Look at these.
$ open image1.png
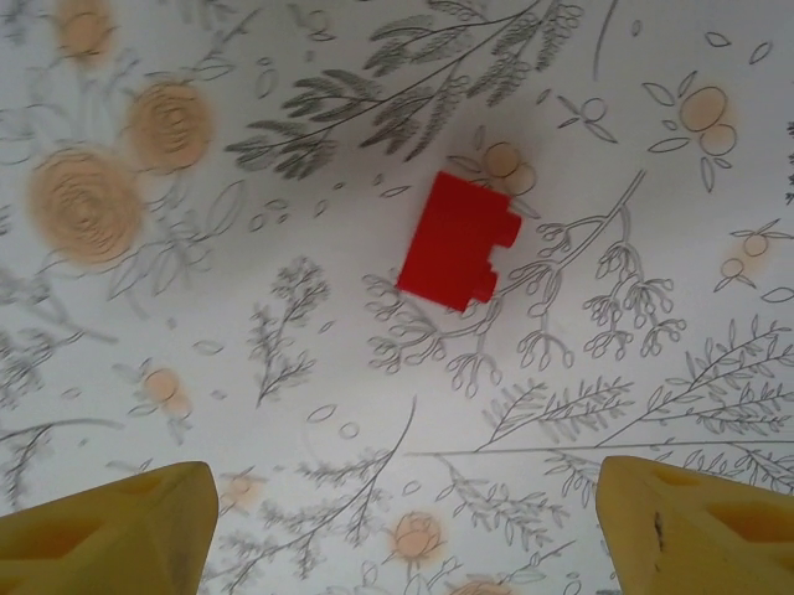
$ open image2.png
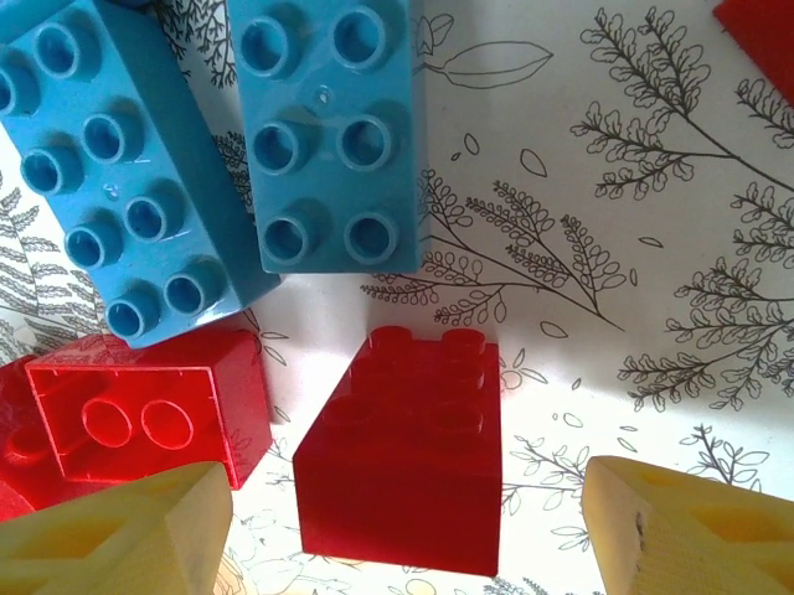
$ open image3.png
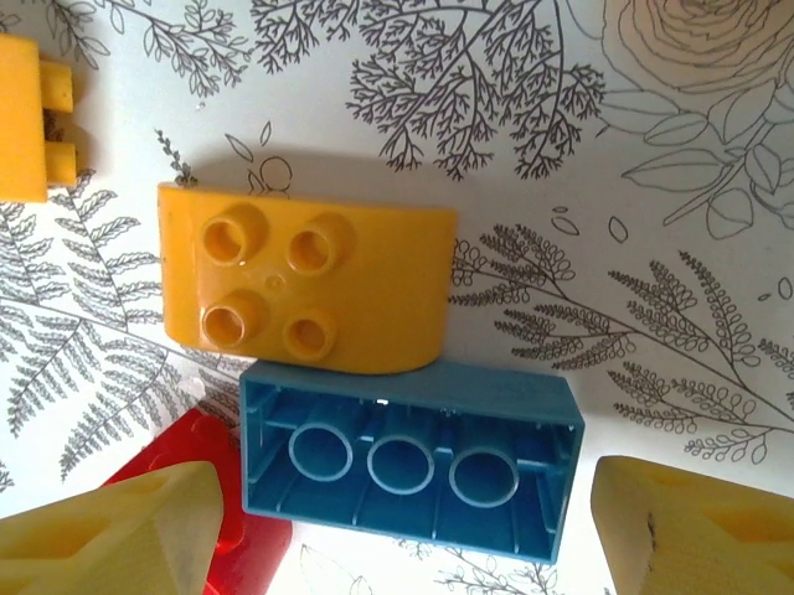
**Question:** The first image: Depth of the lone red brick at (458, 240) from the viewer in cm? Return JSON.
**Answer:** {"result_cm": 12.6}

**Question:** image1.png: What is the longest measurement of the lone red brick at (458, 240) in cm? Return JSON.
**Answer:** {"result_cm": 3.2}

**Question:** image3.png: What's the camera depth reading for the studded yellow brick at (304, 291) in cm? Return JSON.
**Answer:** {"result_cm": 8.9}

